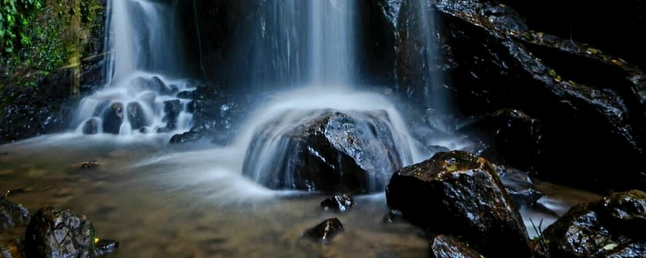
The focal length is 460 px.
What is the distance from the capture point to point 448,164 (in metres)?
4.98

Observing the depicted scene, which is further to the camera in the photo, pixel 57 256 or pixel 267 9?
pixel 267 9

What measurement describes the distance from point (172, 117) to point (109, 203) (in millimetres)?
3904

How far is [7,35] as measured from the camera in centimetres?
838

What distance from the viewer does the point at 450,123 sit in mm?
8242

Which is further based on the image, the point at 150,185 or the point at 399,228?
the point at 150,185

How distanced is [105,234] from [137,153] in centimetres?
333

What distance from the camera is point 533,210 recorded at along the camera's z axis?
18.3 ft

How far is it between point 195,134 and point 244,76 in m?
2.12

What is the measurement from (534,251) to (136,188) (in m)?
4.80

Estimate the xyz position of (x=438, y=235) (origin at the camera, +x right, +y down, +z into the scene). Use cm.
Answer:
(110, 101, 443)

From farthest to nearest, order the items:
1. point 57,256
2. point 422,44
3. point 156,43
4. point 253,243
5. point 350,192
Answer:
point 156,43, point 422,44, point 350,192, point 253,243, point 57,256

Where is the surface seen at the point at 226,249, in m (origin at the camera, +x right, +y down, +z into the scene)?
(-0.93, 1.16, 4.47)

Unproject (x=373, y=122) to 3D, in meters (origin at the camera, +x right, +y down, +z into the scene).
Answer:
(0.71, -0.09, 6.48)

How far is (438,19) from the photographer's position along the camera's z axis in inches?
326

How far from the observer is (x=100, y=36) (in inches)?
389

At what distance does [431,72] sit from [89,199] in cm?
590

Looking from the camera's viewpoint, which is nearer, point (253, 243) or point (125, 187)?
point (253, 243)

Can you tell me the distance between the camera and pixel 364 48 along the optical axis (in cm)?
901

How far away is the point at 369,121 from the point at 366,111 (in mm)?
749

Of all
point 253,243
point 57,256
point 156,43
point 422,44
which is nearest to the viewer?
point 57,256

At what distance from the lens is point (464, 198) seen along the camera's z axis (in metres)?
4.56

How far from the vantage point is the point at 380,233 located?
190 inches
